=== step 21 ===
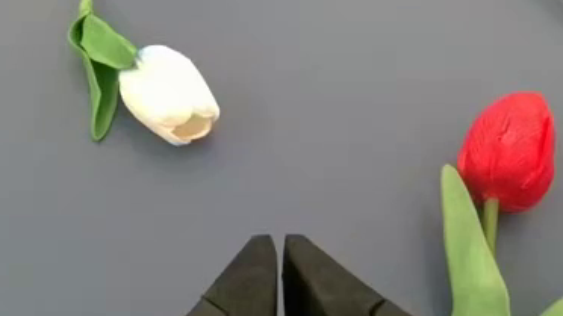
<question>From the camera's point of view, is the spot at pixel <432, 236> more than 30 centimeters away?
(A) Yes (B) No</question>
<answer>B</answer>
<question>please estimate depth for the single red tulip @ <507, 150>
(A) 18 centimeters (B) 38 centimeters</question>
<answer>A</answer>
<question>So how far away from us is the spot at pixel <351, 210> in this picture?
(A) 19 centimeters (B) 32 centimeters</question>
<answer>A</answer>
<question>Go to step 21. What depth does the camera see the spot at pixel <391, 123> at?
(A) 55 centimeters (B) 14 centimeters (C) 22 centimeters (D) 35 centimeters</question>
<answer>C</answer>
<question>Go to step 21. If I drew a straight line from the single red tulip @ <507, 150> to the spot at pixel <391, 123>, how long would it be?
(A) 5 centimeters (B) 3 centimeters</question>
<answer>A</answer>
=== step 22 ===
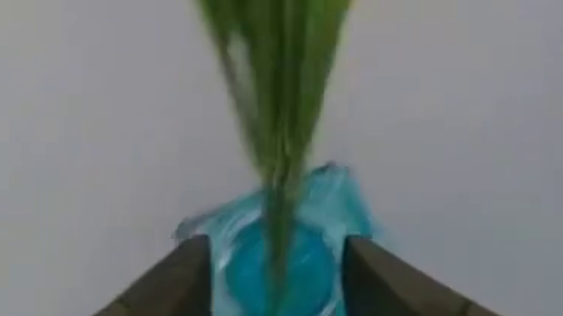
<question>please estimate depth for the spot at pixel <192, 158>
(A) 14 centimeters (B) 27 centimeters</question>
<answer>B</answer>
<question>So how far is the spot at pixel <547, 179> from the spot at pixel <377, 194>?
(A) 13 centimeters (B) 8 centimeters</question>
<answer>B</answer>
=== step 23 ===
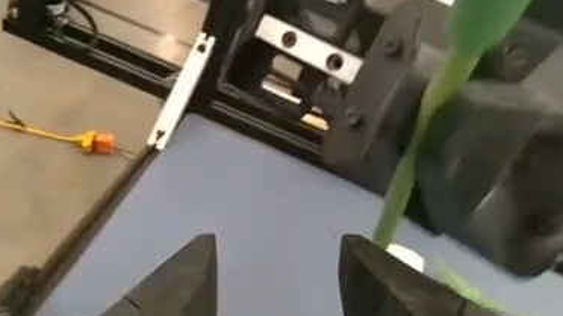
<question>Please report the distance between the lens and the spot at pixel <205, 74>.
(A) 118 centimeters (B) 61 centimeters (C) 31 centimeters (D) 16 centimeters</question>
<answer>B</answer>
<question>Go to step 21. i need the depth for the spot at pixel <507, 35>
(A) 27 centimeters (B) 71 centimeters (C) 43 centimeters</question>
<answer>A</answer>
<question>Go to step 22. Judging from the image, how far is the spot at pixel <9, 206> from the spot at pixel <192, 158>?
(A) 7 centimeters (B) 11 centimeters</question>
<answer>B</answer>
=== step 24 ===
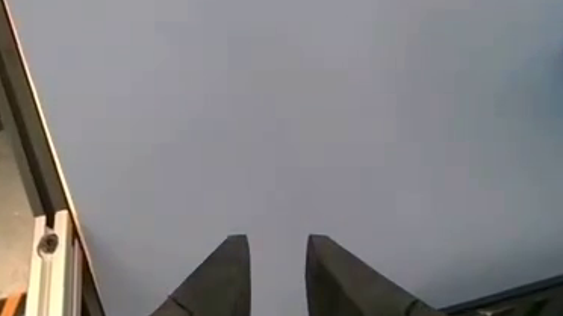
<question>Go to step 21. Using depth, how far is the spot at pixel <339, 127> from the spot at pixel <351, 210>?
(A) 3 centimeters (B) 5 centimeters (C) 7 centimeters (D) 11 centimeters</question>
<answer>B</answer>
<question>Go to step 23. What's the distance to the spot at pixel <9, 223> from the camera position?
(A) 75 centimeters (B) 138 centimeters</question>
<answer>B</answer>
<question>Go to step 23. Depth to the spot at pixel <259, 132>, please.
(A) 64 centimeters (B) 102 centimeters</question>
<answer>A</answer>
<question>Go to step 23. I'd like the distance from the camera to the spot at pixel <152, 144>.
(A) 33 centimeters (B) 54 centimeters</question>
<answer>B</answer>
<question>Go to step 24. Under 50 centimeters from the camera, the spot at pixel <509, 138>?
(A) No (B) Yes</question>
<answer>B</answer>
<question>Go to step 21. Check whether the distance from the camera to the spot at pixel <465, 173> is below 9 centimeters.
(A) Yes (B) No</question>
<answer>B</answer>
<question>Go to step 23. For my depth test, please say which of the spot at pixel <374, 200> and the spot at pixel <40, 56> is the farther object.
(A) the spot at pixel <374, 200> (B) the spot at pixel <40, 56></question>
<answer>B</answer>
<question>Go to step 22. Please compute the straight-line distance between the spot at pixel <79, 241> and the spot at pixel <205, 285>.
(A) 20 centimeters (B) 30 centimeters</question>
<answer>A</answer>
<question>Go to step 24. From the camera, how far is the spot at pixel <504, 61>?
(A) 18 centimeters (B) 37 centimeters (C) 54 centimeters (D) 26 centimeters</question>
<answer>D</answer>
